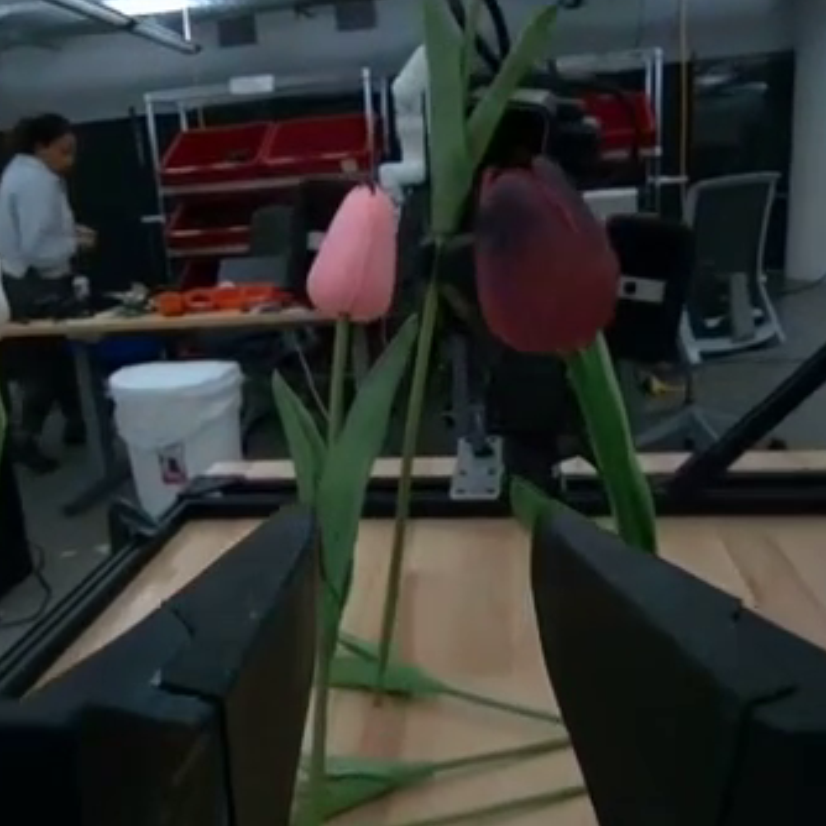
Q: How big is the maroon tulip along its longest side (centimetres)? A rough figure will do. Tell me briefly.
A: The overall length of the maroon tulip works out to 4 cm.
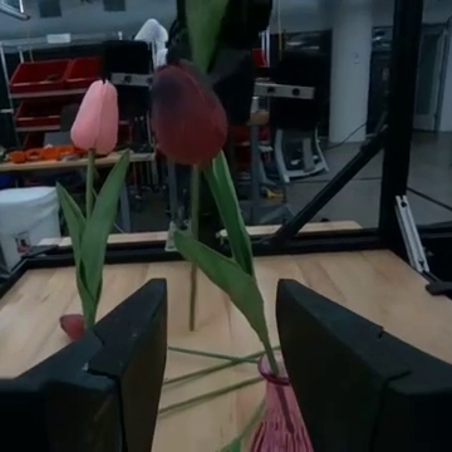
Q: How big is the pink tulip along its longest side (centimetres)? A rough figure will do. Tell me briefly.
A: The overall length of the pink tulip works out to 4 cm.
